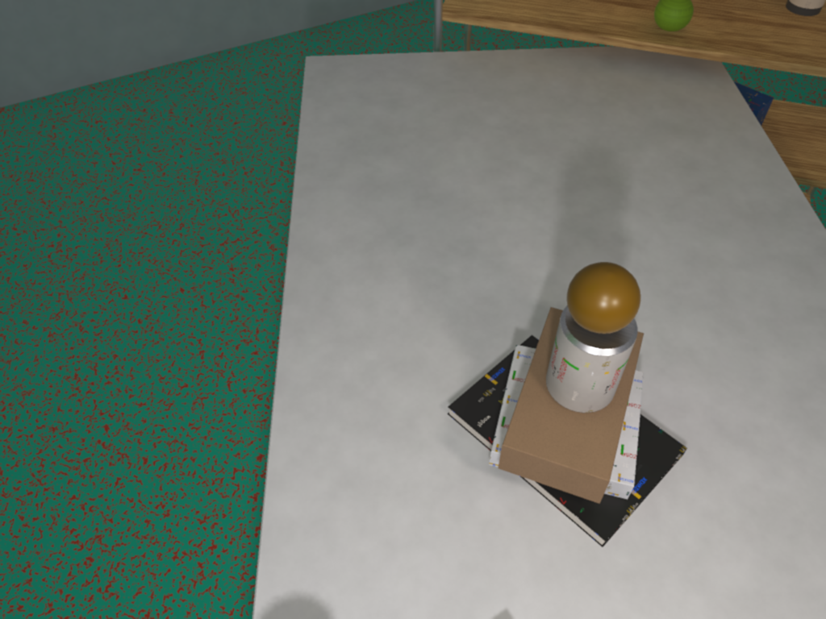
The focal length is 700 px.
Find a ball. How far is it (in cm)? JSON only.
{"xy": [603, 297], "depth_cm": 61.6}
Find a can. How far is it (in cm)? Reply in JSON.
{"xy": [587, 364], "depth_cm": 66.8}
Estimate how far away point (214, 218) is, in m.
2.07
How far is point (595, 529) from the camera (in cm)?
74.0
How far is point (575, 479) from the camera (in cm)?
70.7
